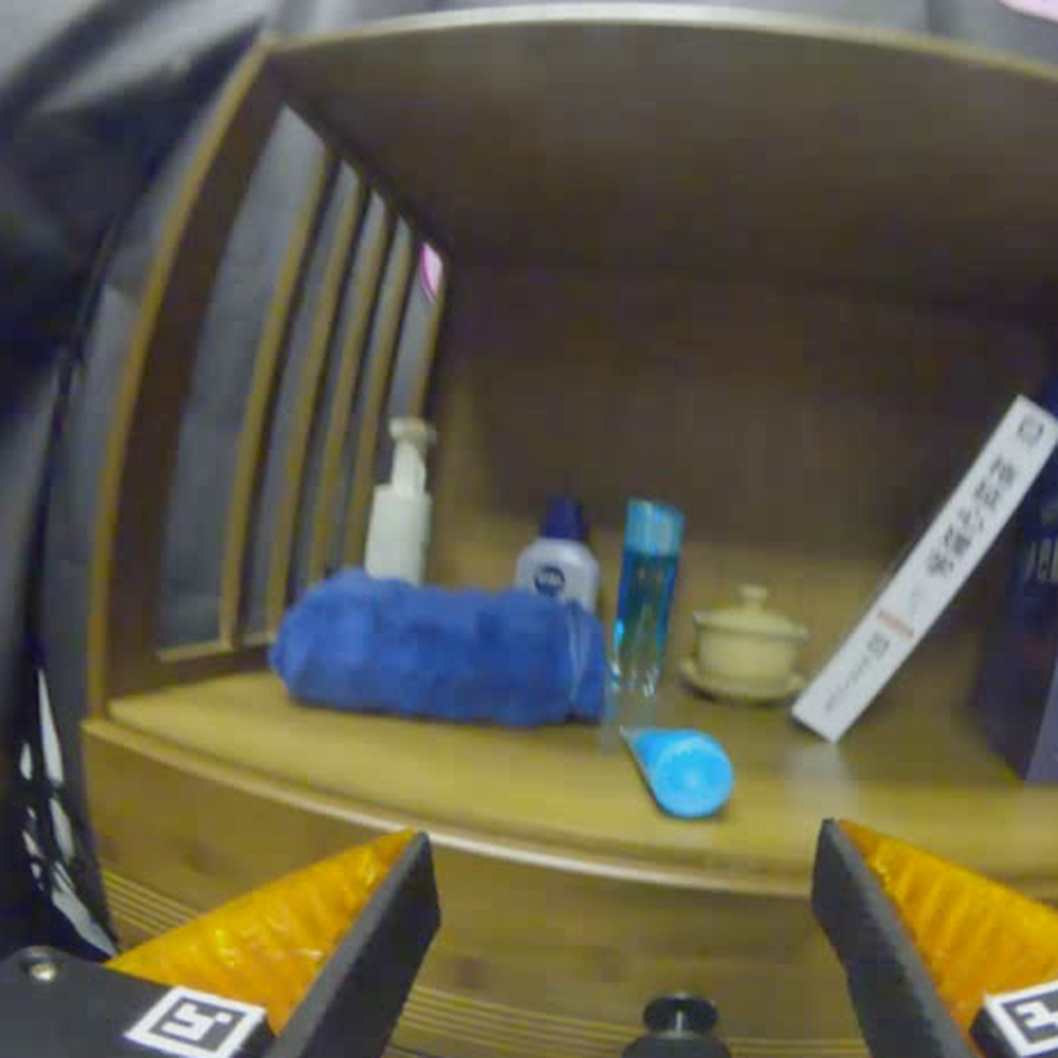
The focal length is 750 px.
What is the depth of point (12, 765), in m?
0.511
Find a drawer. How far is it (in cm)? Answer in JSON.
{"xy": [529, 983], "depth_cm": 23.2}
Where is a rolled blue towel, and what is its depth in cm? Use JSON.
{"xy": [441, 648], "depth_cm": 34.8}
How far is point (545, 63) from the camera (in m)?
0.298
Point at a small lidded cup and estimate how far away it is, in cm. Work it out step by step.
Pixel: (747, 641)
Opposite edges: (690, 637), (802, 653)
Apparent span = √((802 - 690)² + (653 - 637)²) = 113 px
True span ≈ 7.4 cm
Distance from the camera = focal length · true span / apparent span = 750 · 7.4 / 113 = 49.1 cm
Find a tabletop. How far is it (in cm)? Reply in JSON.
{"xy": [988, 813], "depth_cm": 29.4}
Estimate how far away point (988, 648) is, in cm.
52.6
